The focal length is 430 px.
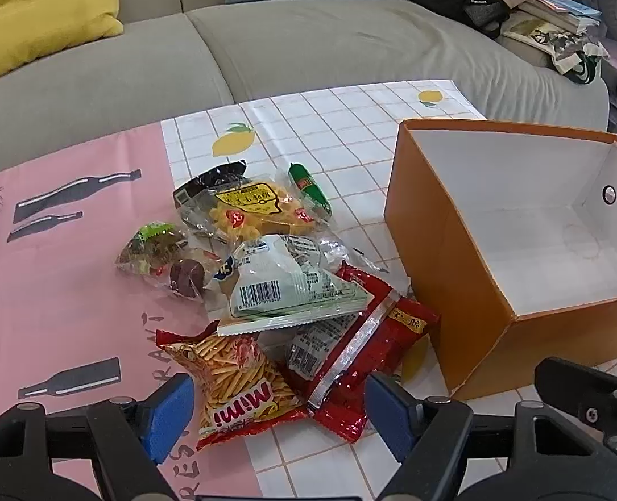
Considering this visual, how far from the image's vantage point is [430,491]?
0.062m

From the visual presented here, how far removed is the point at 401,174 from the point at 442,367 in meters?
0.171

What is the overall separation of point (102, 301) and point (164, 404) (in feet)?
0.959

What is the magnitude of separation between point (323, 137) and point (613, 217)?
389 millimetres

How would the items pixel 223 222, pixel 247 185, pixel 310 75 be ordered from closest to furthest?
1. pixel 223 222
2. pixel 247 185
3. pixel 310 75

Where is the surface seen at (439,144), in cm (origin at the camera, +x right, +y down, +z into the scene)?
(12.4, -10.1, 37.9)

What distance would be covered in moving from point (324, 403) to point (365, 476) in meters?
0.061

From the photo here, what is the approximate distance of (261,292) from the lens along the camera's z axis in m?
0.274

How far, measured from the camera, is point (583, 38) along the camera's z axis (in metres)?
0.863

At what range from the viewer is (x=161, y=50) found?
763 millimetres

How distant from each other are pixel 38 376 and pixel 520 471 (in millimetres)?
365

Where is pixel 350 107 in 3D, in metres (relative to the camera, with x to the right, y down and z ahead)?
(0.064, -0.214, 0.605)

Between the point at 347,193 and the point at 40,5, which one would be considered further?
the point at 40,5

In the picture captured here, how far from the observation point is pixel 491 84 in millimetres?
797

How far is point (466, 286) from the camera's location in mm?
270

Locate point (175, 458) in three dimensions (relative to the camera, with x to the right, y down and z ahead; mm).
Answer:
(-93, 148, 265)

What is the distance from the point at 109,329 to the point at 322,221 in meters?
0.218

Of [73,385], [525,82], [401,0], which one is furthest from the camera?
[401,0]

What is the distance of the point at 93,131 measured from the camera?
22.59 inches

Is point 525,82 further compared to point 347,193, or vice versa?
point 525,82

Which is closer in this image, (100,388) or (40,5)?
(100,388)

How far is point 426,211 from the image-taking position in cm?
32.9

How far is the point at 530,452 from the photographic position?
0.223 feet
